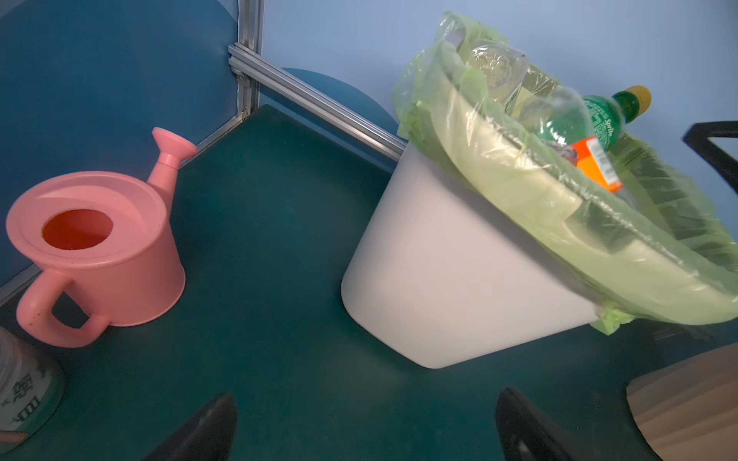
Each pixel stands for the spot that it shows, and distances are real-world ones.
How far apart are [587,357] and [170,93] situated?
0.861m

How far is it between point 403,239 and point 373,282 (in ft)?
0.251

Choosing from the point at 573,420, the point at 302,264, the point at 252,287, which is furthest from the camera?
the point at 573,420

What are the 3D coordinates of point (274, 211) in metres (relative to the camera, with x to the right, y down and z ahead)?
(-0.145, -0.058, 0.417)

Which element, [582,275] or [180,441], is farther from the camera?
[582,275]

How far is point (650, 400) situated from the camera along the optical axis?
45.7cm

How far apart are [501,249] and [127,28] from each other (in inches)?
17.65

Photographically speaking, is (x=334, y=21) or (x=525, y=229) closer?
(x=525, y=229)

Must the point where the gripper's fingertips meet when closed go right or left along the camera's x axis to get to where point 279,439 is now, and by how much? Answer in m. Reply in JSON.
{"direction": "left", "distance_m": 0.088}

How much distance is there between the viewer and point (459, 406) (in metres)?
0.365

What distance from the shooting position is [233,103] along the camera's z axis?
517mm

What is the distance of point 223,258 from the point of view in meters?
0.348

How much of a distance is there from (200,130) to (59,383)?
38.7cm

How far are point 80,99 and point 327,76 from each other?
36.2 centimetres

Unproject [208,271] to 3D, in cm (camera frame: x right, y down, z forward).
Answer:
(-20.0, 2.5, 33.2)

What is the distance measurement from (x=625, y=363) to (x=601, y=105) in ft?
1.953

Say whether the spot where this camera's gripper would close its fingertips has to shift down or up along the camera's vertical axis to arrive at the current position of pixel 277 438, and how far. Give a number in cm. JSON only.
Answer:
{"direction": "down", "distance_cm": 13.3}

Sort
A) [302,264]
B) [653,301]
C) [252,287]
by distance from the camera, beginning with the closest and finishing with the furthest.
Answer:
[653,301] < [252,287] < [302,264]

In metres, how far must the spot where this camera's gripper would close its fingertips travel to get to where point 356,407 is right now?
0.254

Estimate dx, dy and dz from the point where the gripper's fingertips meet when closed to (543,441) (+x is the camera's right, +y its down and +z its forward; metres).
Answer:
(0.049, -0.003, -0.025)

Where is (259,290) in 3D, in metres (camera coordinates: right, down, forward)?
(-0.139, 0.050, 0.343)

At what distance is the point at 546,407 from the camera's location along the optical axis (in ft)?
1.382

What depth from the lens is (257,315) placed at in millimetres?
326

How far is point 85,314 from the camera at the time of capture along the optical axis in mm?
262

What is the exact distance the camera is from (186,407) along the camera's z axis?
0.256 metres

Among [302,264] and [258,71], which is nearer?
[302,264]

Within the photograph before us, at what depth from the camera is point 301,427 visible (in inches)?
11.13
